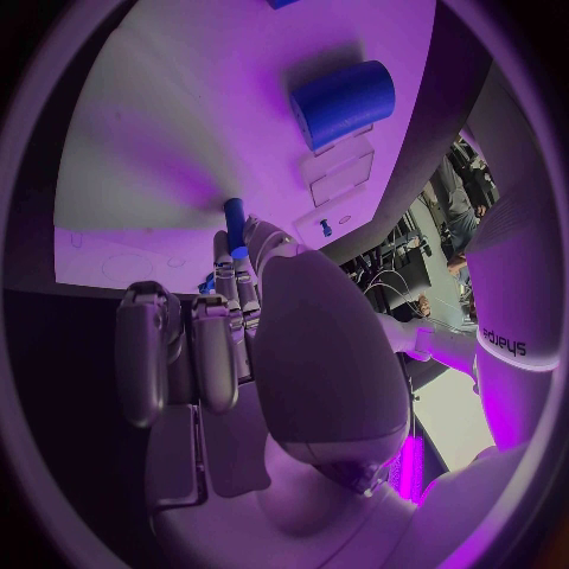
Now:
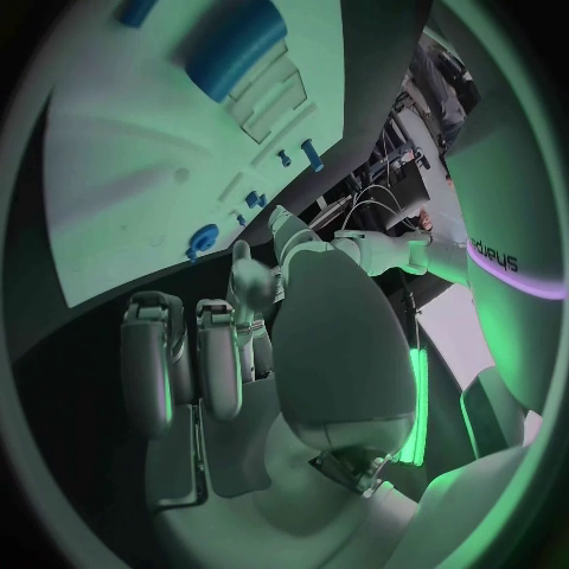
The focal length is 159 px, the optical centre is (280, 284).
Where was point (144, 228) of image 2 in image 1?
[169, 243]
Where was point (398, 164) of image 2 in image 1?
[404, 249]
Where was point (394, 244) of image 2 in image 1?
[402, 329]
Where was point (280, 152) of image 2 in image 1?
[322, 220]
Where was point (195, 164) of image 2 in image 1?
[247, 200]
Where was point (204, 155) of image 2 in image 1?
[260, 196]
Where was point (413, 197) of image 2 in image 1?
[415, 282]
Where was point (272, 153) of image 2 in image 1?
[316, 219]
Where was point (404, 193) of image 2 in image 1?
[409, 278]
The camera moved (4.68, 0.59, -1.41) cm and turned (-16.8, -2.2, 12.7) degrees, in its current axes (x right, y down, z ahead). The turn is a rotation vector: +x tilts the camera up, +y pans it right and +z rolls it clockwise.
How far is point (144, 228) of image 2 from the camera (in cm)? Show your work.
Same point in image 1: (169, 243)
Lens distortion: too large to triangulate
Depth: about 15.1 cm
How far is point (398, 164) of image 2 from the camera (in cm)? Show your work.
Same point in image 1: (404, 249)
Lens distortion: too large to triangulate
Depth: about 99.9 cm
